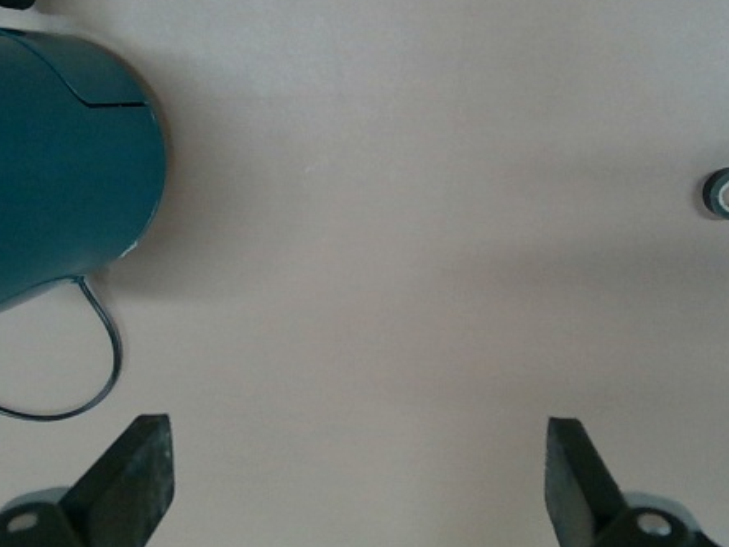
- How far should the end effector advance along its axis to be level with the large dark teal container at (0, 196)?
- Approx. 0.234 m.
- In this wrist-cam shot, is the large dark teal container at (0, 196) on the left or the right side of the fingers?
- Left.
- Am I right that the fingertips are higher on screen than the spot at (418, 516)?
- Yes.
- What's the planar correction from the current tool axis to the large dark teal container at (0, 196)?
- Left by 0.238 m / up by 0.056 m.
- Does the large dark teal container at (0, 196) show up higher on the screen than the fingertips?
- Yes.
